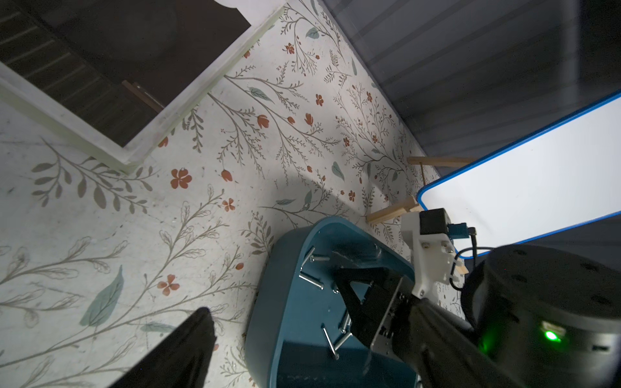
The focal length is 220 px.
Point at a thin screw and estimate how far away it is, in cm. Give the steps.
Location: (333, 349)
Edges: (322, 324), (337, 359)
Span in the image = √((337 − 322)² + (359 − 324)²) = 38 px
Actual span ≈ 4.6 cm
Depth = focal length × actual span / span in the image = 220 × 4.6 / 38 = 26.6 cm
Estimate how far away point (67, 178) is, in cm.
13.6
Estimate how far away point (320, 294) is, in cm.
26.1
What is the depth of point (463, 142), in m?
0.549
